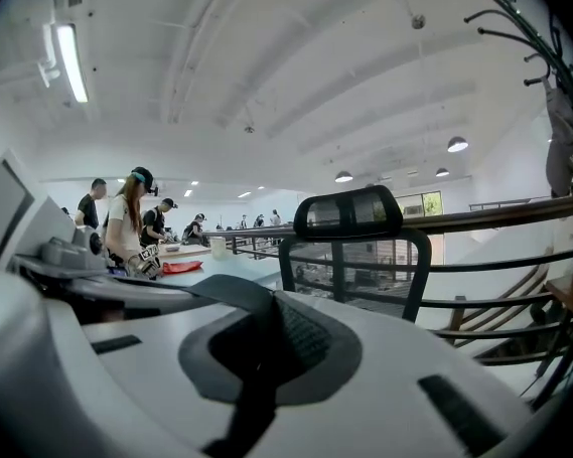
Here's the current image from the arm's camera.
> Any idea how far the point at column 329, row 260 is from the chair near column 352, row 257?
8.1 cm.
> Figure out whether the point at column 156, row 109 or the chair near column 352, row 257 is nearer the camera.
The chair near column 352, row 257.
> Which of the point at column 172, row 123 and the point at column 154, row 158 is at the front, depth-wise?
The point at column 172, row 123.
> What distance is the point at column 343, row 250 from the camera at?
50.8 cm.
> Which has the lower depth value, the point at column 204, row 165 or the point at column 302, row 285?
The point at column 302, row 285.
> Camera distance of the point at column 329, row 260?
53.3 cm.
